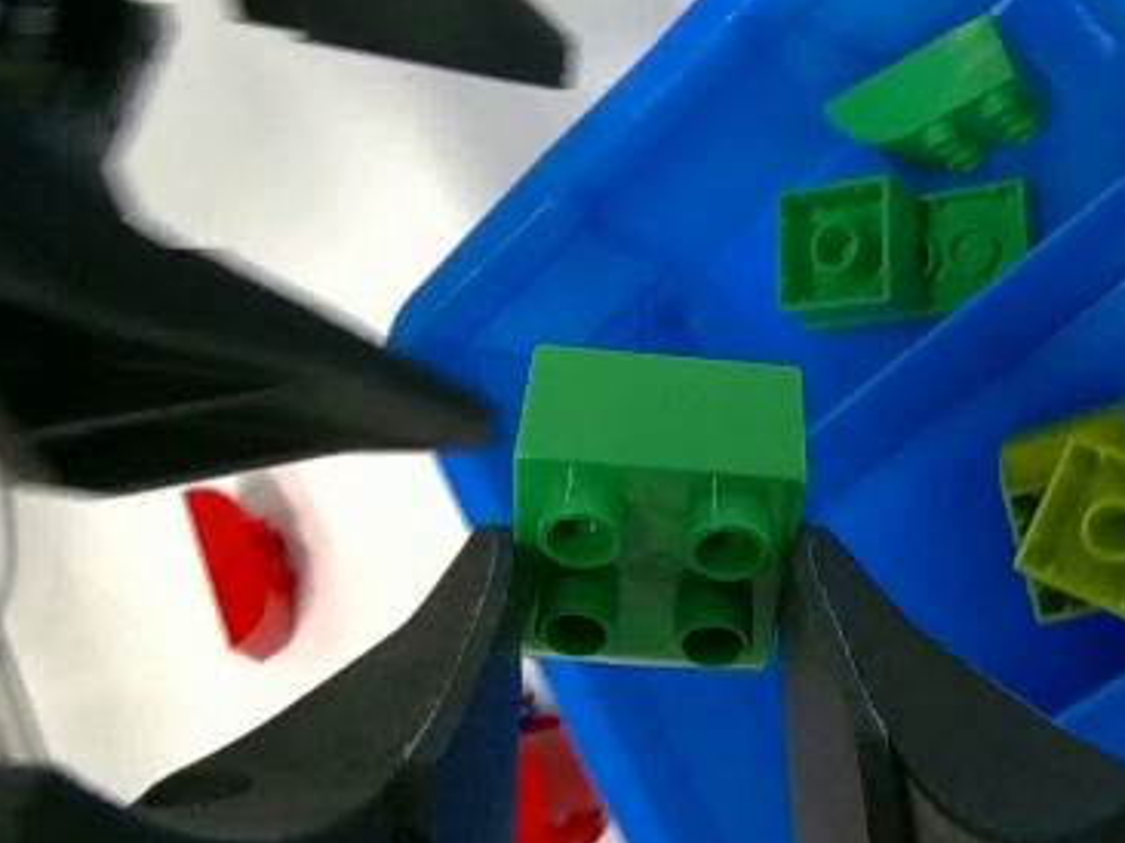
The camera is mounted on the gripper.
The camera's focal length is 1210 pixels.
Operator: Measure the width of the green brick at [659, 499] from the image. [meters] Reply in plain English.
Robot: In reality, the green brick at [659, 499] is 0.031 meters wide.
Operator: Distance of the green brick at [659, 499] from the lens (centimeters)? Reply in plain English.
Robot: From where the picture was taken, the green brick at [659, 499] is about 13.1 centimeters away.
